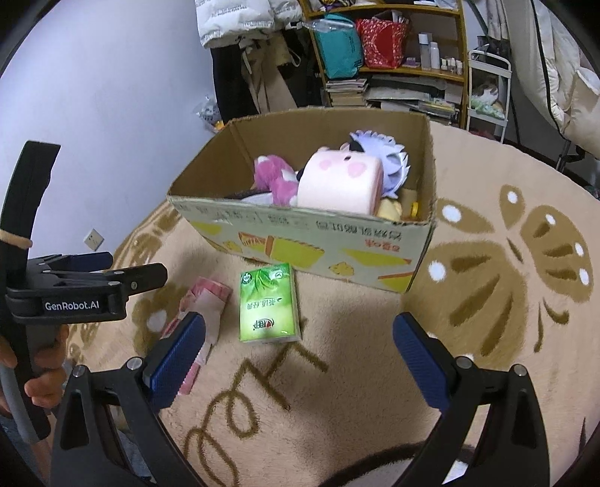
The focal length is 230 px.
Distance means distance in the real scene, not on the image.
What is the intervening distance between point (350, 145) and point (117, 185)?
115.1 centimetres

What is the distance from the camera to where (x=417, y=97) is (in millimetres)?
789

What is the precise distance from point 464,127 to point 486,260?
3.130 ft

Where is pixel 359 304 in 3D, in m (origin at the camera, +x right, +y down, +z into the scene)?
(0.057, 0.054, 0.212)

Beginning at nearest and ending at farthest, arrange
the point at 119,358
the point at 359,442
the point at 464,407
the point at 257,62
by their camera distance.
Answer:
1. the point at 464,407
2. the point at 359,442
3. the point at 119,358
4. the point at 257,62

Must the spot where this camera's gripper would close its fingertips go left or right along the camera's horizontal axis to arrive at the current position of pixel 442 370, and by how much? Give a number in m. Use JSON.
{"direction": "right", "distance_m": 0.048}

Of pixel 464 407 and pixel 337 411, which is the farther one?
pixel 337 411

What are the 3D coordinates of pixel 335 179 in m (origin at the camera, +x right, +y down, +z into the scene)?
(0.023, -0.044, 0.143)

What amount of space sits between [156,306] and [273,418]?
0.21 metres

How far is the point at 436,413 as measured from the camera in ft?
0.44

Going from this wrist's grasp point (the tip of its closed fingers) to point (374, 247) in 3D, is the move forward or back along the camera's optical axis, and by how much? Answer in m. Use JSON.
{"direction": "forward", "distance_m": 0.026}

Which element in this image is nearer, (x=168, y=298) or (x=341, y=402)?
(x=341, y=402)

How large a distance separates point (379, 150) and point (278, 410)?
0.26 metres

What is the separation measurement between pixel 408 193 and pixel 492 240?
0.404 ft

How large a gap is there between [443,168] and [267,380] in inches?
14.19

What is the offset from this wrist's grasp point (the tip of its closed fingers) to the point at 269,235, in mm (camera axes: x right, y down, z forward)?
(-26, -48, 67)

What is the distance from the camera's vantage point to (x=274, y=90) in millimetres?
953

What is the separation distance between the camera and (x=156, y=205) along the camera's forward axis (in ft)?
3.51

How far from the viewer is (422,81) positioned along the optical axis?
0.73 m

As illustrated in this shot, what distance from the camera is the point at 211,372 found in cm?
20.3

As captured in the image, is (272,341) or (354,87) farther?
(354,87)

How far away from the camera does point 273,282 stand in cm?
21.6

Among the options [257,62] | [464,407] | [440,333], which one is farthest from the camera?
[257,62]

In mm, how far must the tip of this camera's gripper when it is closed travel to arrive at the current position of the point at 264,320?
79

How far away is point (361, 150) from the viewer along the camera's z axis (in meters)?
0.20

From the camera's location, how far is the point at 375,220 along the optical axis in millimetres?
128

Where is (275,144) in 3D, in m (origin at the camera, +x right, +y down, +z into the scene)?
(-0.032, -0.138, 0.283)
